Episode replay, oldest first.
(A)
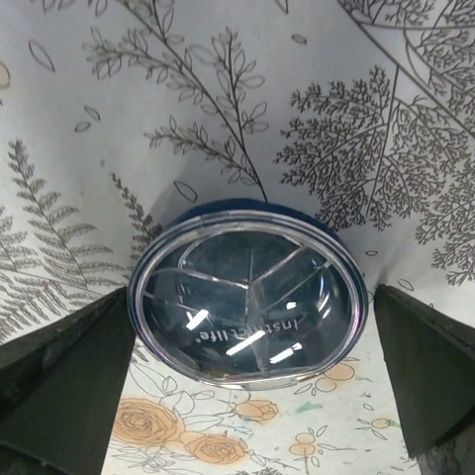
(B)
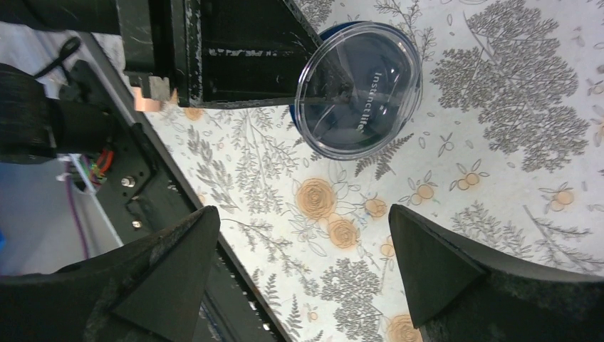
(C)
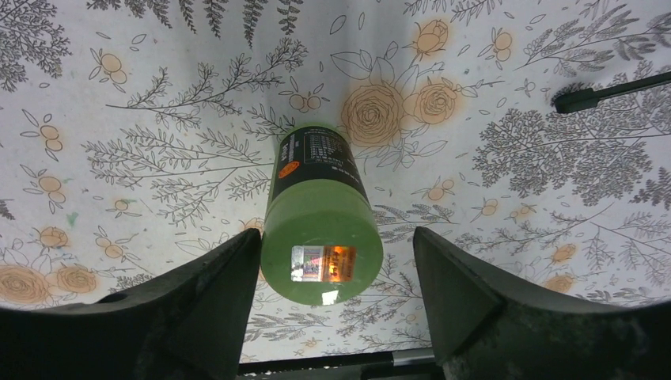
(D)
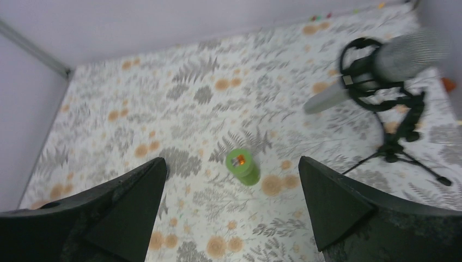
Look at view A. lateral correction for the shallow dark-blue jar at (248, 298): left 2 mm
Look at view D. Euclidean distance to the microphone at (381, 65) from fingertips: 217 mm
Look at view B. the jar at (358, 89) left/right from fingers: right 29 mm
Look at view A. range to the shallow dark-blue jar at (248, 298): 138 mm
